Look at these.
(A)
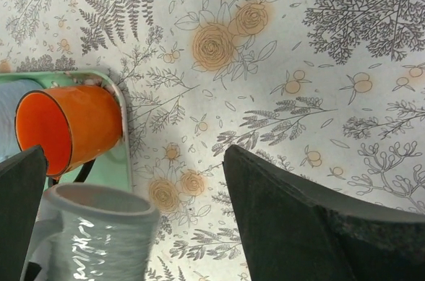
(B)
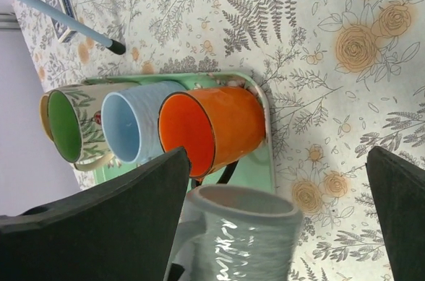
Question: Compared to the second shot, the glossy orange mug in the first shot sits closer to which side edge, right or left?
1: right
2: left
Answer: 2: left

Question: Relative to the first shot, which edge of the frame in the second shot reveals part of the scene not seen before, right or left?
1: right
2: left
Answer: 2: left

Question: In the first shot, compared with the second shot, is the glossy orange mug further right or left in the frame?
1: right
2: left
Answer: 2: left

